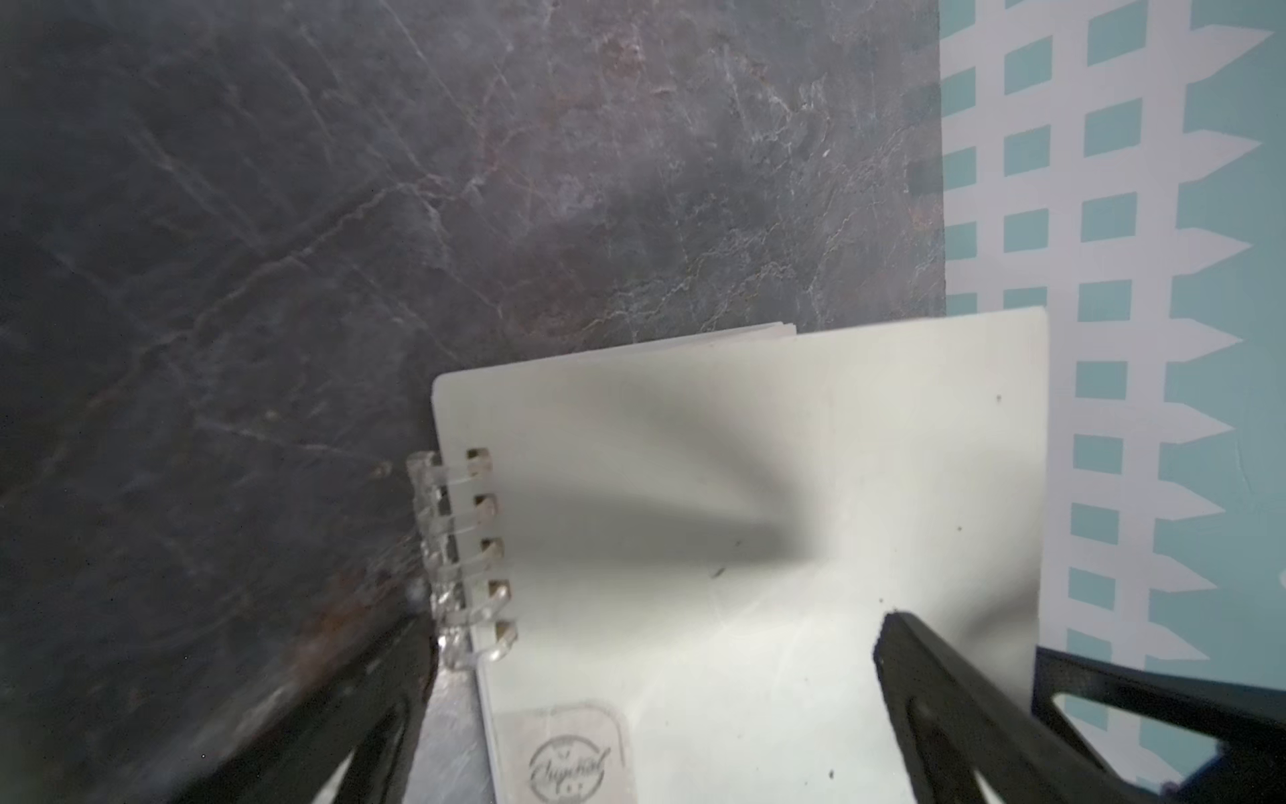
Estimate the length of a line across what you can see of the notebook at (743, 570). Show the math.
Actual span ≈ 16.2 cm
Edges: (433, 592), (1039, 550)
Apparent span = √((1039 − 433)² + (592 − 550)²) = 607 px
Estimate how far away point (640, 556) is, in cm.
10.8
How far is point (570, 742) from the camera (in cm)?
11.1
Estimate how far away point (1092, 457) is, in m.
0.384
